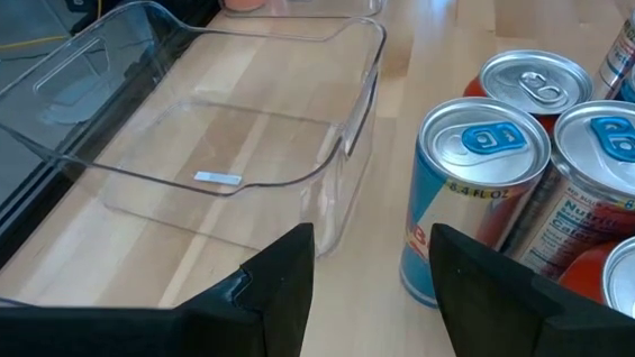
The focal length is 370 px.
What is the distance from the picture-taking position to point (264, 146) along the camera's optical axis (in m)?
0.344

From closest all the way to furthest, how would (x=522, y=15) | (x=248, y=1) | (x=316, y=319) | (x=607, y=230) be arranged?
(x=607, y=230)
(x=316, y=319)
(x=522, y=15)
(x=248, y=1)

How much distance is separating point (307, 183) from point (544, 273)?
12.8cm

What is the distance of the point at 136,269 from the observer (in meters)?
0.279

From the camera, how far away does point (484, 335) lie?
7.1 centimetres

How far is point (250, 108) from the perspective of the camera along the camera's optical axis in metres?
0.382

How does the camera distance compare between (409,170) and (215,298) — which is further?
(409,170)

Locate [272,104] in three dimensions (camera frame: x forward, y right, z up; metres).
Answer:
(0.381, -0.046, 0.077)

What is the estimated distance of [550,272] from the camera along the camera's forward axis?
0.178 meters

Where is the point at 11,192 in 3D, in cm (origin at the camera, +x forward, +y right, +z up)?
(32.3, -26.7, -1.2)

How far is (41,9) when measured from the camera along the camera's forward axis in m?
2.681

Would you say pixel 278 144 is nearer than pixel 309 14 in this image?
Yes

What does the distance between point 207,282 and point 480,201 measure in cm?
20.2

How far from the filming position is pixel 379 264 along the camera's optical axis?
10.18 inches

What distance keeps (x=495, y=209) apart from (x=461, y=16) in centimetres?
38.9

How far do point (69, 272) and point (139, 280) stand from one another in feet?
0.200

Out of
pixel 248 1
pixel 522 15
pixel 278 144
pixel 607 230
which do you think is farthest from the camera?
pixel 248 1

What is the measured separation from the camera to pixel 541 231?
0.162 metres

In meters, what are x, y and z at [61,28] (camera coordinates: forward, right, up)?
(2.452, -1.706, 1.000)

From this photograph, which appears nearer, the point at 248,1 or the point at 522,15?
the point at 522,15

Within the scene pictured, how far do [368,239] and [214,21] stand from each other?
0.399m

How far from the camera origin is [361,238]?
273 millimetres
